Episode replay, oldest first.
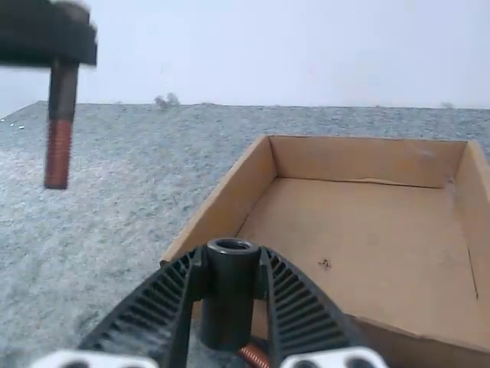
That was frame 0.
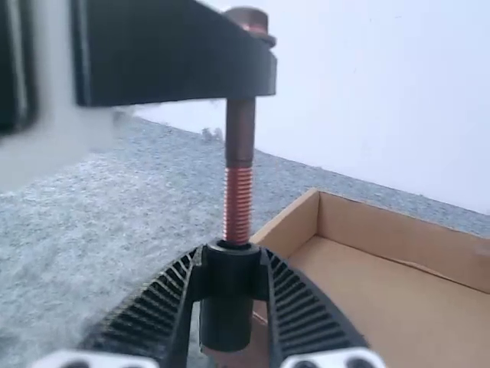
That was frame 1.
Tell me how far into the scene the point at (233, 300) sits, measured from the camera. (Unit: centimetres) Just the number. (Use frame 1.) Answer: 11.6
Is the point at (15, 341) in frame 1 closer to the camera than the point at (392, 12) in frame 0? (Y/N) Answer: Y
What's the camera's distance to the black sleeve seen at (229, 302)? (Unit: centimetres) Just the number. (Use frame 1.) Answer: 11.6
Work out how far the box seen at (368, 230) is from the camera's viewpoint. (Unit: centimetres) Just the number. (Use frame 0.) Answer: 23.0
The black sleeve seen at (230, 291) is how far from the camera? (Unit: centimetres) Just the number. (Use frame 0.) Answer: 11.6
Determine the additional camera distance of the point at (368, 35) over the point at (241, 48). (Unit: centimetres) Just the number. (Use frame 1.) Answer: 28.2
